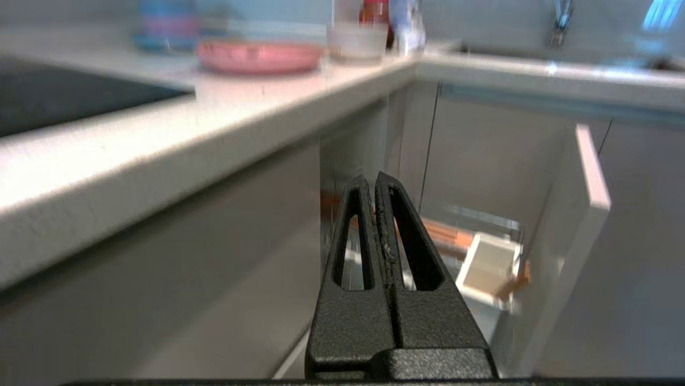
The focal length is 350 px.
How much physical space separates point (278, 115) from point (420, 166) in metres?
0.512

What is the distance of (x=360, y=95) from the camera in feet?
1.701

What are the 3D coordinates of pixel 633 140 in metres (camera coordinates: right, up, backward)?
(0.516, 0.102, -0.599)

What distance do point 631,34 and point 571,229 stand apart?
87.8 centimetres

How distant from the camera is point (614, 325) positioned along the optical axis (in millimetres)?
765

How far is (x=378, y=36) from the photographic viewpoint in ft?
1.991

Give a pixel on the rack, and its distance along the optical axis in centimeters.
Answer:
[481, 252], 61.8 centimeters

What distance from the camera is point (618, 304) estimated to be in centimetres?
74.2

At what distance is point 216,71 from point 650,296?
0.929 m

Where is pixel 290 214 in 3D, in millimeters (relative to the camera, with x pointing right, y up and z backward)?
(-67, -21, -472)

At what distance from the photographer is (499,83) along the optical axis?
64.7 centimetres

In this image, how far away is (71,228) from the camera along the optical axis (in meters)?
0.206

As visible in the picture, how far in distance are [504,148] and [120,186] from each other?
68.3 cm

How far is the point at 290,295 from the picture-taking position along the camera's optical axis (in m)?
0.528

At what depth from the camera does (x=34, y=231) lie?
190mm

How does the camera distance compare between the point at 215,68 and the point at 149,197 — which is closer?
the point at 149,197

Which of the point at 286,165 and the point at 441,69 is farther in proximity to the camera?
the point at 441,69

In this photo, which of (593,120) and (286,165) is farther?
(593,120)
